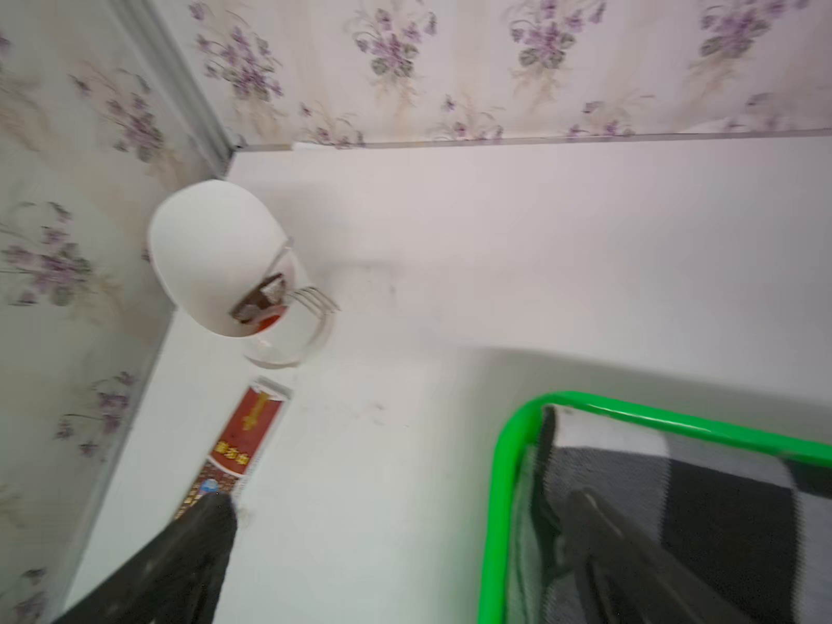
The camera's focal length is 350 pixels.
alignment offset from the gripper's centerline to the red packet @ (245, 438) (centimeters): 17.4 left; 20.5 down
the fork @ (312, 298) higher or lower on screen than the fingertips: higher
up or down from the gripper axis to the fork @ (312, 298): down
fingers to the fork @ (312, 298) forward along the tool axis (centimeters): 27.5
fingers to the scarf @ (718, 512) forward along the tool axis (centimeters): 8.2
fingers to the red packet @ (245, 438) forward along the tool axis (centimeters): 22.1
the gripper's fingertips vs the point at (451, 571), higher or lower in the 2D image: higher
